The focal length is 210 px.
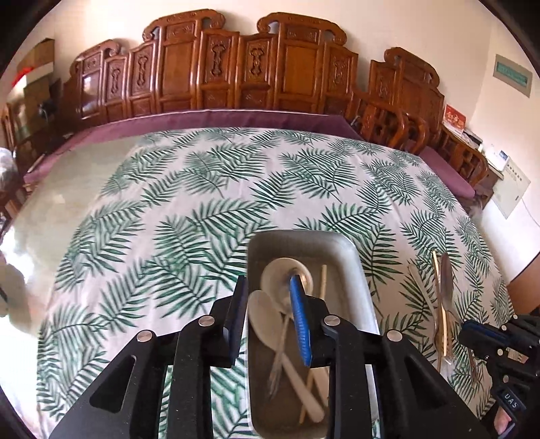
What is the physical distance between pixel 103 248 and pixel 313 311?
12.14 inches

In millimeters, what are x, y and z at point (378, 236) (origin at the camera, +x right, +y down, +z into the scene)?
(177, 10, 303)

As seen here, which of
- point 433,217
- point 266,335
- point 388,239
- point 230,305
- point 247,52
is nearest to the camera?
point 230,305

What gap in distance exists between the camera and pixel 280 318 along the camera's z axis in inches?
7.84

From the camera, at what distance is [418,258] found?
28.2 centimetres

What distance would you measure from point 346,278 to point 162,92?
4.265 feet

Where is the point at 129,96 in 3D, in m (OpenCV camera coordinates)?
(-0.862, -0.821, 0.862)

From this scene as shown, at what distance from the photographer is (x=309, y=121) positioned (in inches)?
36.71

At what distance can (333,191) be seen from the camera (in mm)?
369

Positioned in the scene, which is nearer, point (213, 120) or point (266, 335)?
point (266, 335)

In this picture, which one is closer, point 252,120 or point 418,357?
point 418,357

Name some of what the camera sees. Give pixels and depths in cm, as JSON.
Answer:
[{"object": "grey tray", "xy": [358, 267], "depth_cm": 20.3}]

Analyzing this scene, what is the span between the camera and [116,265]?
8.88 inches

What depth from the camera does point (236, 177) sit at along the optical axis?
369mm

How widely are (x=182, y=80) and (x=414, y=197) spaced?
1.233 metres

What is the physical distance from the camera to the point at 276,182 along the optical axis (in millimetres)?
370

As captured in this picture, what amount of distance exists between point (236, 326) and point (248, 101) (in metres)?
1.191

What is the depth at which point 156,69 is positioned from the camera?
2.634ft
